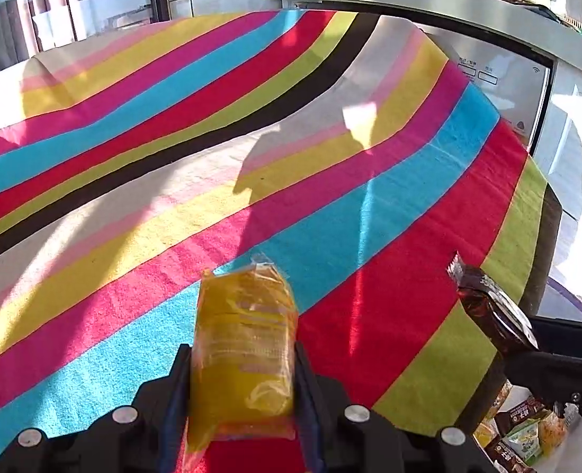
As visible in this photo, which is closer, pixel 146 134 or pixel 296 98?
pixel 146 134

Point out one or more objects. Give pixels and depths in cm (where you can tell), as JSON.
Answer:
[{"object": "striped tablecloth", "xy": [86, 201], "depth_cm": 28.3}, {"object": "yellow snack packet", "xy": [244, 344], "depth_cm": 8.9}, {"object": "white appliance", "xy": [504, 84]}]

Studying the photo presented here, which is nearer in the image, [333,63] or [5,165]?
[5,165]

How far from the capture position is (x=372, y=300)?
0.653ft

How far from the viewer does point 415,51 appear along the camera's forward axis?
414mm

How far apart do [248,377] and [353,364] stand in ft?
0.32

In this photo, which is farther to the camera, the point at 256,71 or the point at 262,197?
the point at 256,71

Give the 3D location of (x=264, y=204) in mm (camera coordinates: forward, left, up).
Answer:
(274, 22, 27)

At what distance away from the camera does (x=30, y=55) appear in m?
0.53

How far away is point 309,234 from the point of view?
0.804 ft

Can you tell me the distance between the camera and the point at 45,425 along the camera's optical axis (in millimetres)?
117

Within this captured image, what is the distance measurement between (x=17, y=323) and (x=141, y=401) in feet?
0.58

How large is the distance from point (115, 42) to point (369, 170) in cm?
44.5

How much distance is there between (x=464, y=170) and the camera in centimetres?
35.2

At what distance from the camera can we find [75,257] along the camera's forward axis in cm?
21.9

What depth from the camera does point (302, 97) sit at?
45.3 centimetres

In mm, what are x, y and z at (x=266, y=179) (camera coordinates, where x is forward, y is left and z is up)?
(306, 23, 54)

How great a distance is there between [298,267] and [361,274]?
0.140 ft
